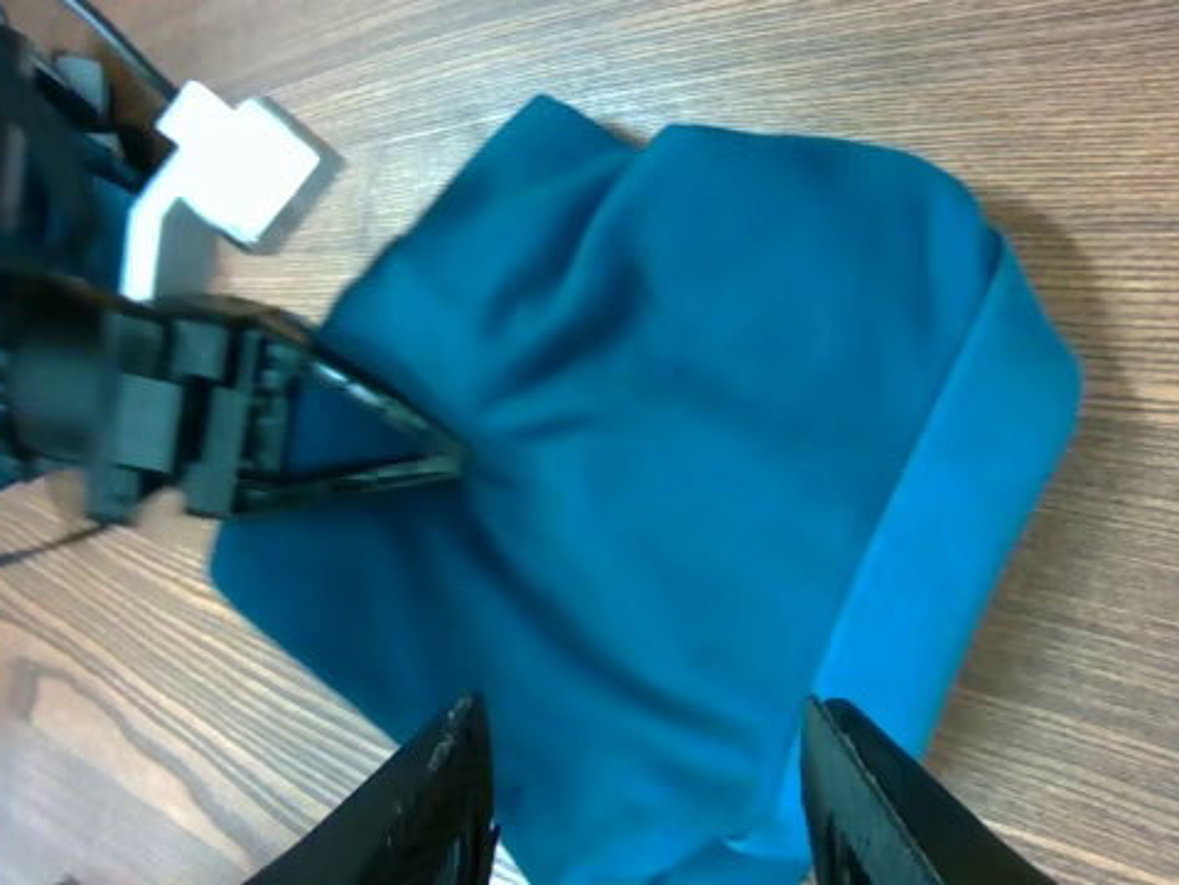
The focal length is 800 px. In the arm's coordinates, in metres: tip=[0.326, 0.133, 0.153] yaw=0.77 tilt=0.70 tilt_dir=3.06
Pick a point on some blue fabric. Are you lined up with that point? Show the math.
Blue fabric: pixel (713, 328)
Going straight down, the gripper lands at: (911, 609)
Offset right in the image ≈ -0.066 m
Offset up in the image ≈ 0.086 m
Image right, in the arm's axes = (cos(yaw), sin(yaw)) = (cos(0.77), sin(0.77)) = (0.718, 0.696)
Image up, in the arm's axes = (-sin(yaw), cos(yaw)) = (-0.696, 0.718)
Move = offset right × image right + offset up × image up = -0.066 × (0.718, 0.696) + 0.086 × (-0.696, 0.718) = (-0.107, 0.016) m
New position = tip + move = (0.326, 0.133) + (-0.107, 0.016) = (0.219, 0.149) m
Distance to move = √((-0.107)² + 0.016²) = 0.108 m
Lined up (within 0.02 m)? 0.108 ≥ 0.02, so no
